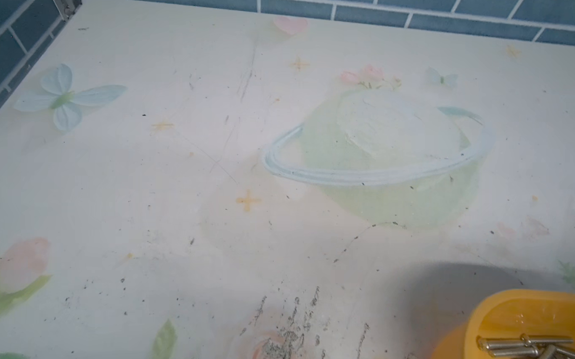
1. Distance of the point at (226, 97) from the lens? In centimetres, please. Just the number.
35.1
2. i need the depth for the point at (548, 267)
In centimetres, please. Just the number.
25.2
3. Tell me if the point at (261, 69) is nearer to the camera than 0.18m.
no
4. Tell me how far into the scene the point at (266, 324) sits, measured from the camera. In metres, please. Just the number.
0.206
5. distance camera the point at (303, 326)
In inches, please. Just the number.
8.2
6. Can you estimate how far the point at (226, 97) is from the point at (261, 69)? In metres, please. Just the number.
0.068
